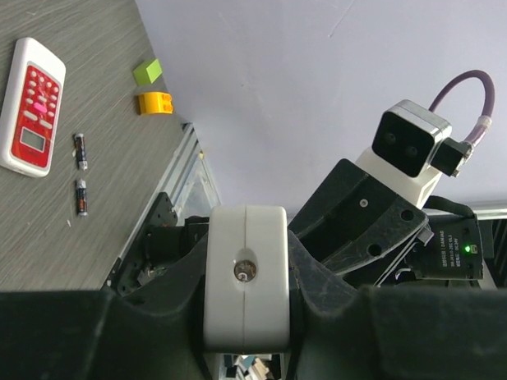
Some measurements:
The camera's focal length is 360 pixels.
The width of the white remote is 5.1 cm.
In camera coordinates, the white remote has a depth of 32.8 cm.
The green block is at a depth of 55.4 cm.
